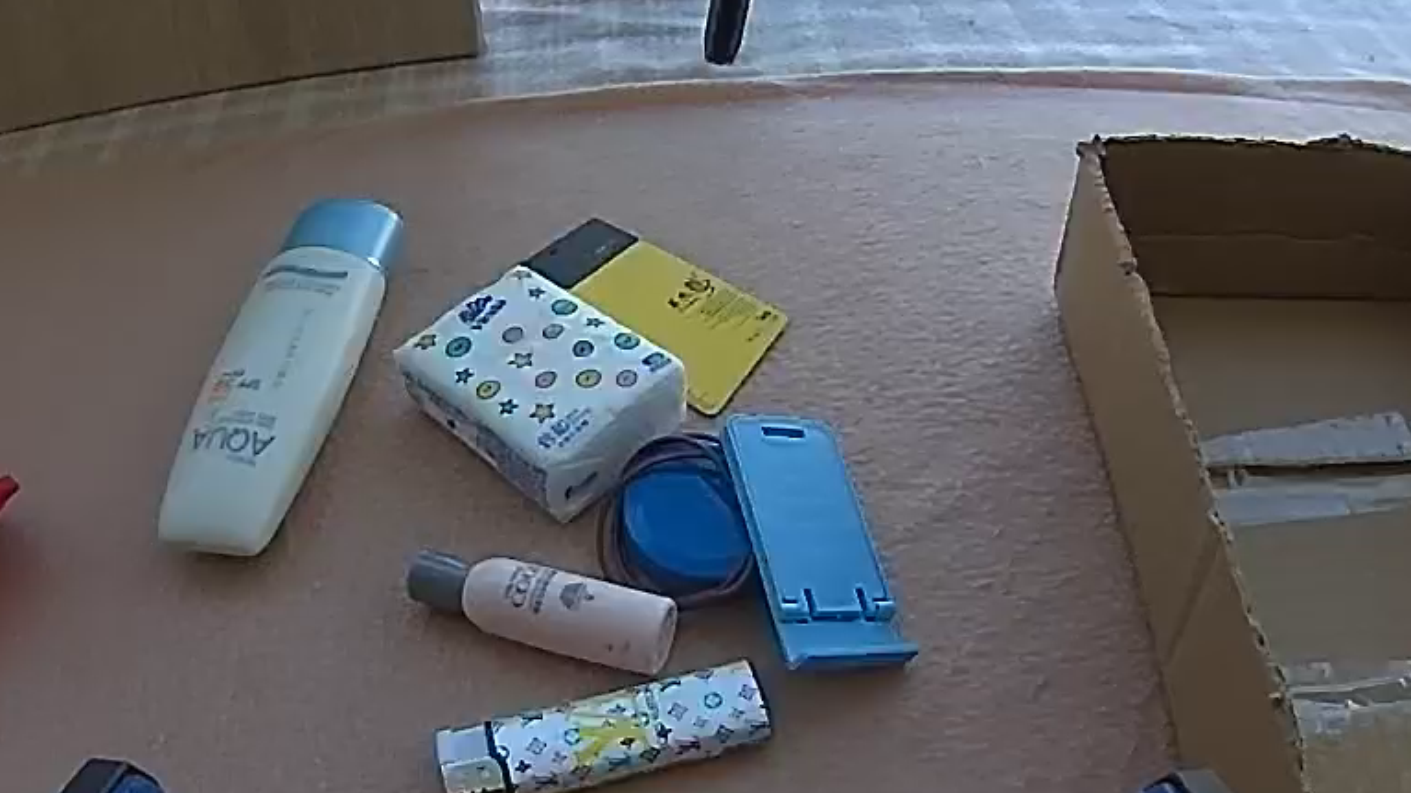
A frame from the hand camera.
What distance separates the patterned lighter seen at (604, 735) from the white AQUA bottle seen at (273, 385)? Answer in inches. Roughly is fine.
The estimated distance from the white AQUA bottle seen at (273, 385) to the patterned lighter seen at (604, 735) is 6 in.
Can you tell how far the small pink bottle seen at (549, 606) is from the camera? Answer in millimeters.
The small pink bottle seen at (549, 606) lies at roughly 285 mm from the camera.
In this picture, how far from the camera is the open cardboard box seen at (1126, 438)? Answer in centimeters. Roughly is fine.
Along the camera's viewing axis, the open cardboard box seen at (1126, 438) is 30 cm out.
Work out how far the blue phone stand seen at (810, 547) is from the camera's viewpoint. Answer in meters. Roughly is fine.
In camera coordinates, the blue phone stand seen at (810, 547) has a depth of 0.29 m.
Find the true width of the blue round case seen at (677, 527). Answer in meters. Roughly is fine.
The blue round case seen at (677, 527) has a width of 0.04 m.
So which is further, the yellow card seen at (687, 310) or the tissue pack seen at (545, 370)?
As for the yellow card seen at (687, 310) and the tissue pack seen at (545, 370), the farther away is the yellow card.
